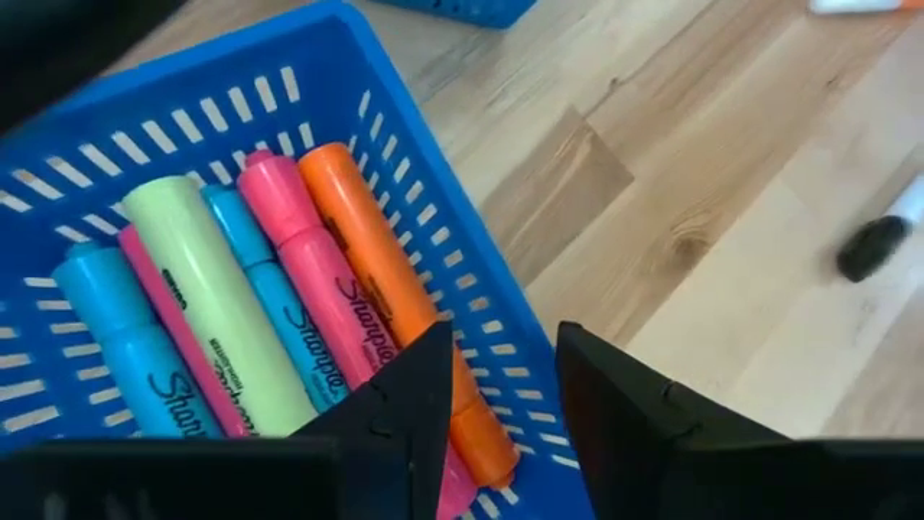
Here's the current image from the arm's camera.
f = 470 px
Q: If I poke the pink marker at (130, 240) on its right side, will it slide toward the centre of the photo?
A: no
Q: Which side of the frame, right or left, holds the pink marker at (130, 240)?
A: left
